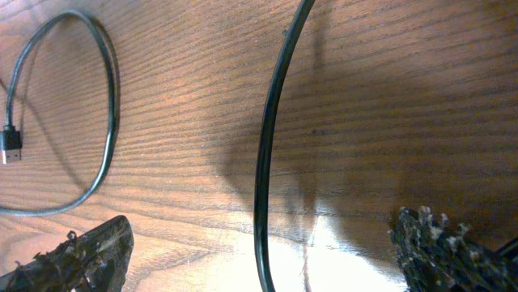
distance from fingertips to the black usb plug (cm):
27.9
